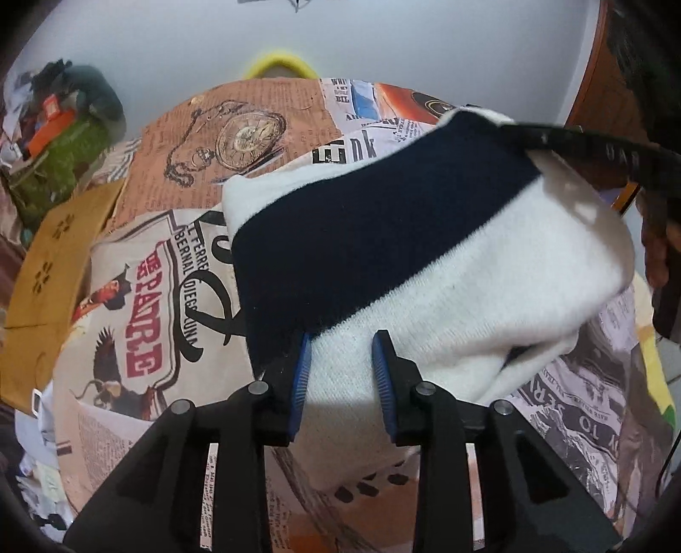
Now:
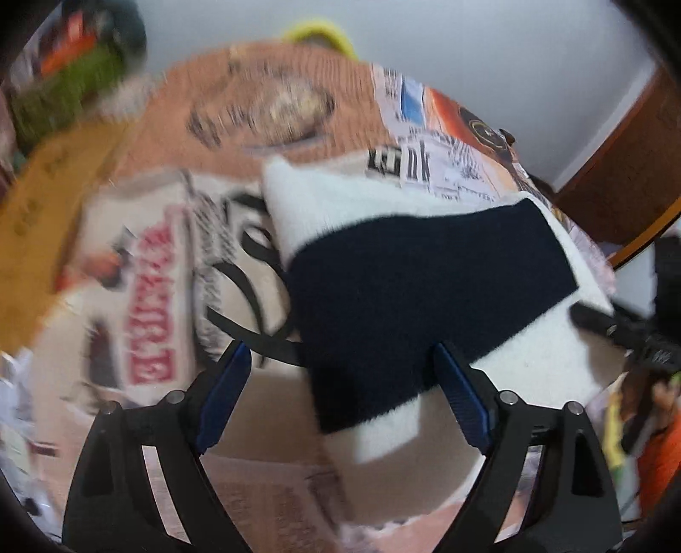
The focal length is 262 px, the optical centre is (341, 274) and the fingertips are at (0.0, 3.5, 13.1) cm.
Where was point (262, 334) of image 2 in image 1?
[227, 318]
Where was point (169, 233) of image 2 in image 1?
[157, 259]
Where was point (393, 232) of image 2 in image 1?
[312, 196]
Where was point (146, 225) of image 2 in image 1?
[141, 258]
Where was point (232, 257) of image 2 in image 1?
[205, 265]
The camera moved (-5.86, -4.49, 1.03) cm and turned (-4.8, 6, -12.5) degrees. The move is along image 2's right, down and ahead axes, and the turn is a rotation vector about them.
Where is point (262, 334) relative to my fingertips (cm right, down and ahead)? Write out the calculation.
Same point in image 1: (227, 318)
Lens distortion: too large to triangulate
Estimated depth ≈ 17.4 cm
Right of the camera ≈ -5.5 cm
Down from the camera ≈ 4.2 cm
Offset = (right, down, depth) - fingertips = (-5.5, 4.2, 17.4) - (0.0, 3.5, 13.1) = (-5.5, 0.7, 4.3) cm
Between the fingers? no
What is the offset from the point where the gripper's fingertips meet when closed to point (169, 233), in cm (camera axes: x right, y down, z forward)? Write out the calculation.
Same point in image 1: (157, 259)
Lens distortion: too large to triangulate
Estimated depth ≈ 20.7 cm
Right of the camera ≈ -16.4 cm
Down from the camera ≈ -3.9 cm
Offset = (right, down, depth) - fingertips = (-16.4, -3.9, 20.7) - (0.0, 3.5, 13.1) = (-16.4, -7.4, 7.6) cm
Between the fingers? no
